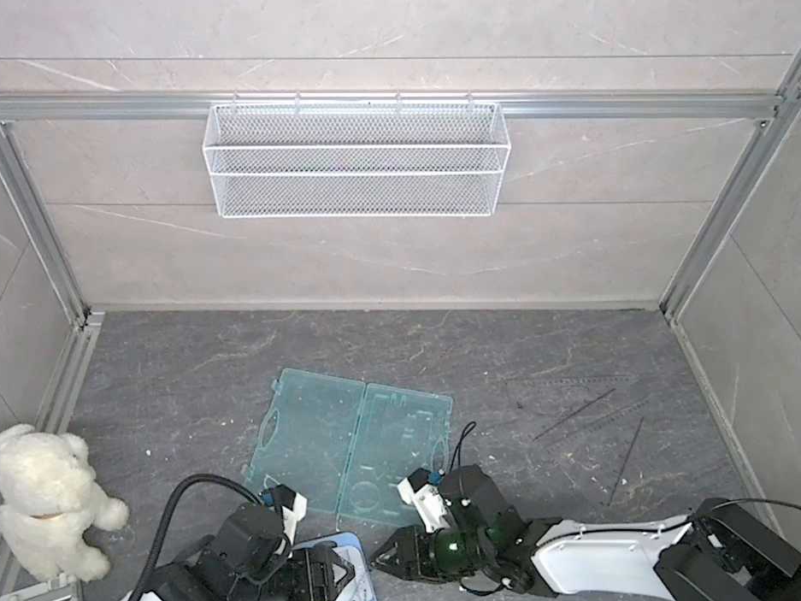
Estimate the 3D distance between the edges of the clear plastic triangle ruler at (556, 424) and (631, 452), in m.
0.126
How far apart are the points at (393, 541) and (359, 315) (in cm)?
51.3
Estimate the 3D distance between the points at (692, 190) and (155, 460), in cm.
101.4
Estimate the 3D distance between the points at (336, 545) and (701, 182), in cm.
85.0
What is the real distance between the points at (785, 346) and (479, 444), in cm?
49.9
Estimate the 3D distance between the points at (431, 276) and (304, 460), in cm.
44.8
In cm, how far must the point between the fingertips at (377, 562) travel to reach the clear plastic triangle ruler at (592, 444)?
43.1
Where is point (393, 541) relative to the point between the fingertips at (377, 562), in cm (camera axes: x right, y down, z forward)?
1.9, -4.3, -4.4
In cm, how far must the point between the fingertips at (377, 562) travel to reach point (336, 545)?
7.0
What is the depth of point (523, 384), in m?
1.118
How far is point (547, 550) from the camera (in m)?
0.644
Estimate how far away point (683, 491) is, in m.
0.981
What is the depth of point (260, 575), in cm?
67.3
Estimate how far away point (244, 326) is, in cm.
121.0
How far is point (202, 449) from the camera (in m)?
1.032
